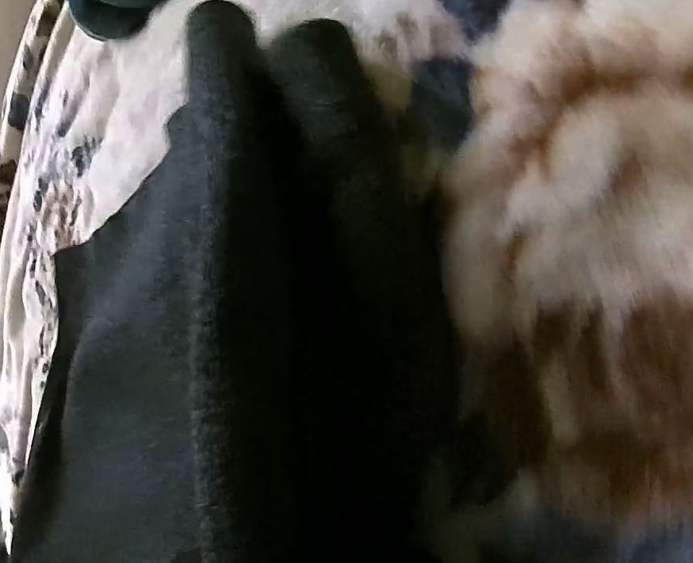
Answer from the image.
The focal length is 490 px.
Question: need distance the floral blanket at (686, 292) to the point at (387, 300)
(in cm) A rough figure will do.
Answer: 6 centimetres

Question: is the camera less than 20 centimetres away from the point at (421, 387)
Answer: Yes

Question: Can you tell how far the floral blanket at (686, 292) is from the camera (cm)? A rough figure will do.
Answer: 7 centimetres

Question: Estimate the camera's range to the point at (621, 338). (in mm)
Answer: 82 millimetres

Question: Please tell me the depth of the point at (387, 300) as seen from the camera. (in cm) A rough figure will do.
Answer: 10 centimetres

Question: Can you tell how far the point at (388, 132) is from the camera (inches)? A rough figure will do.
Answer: 5 inches

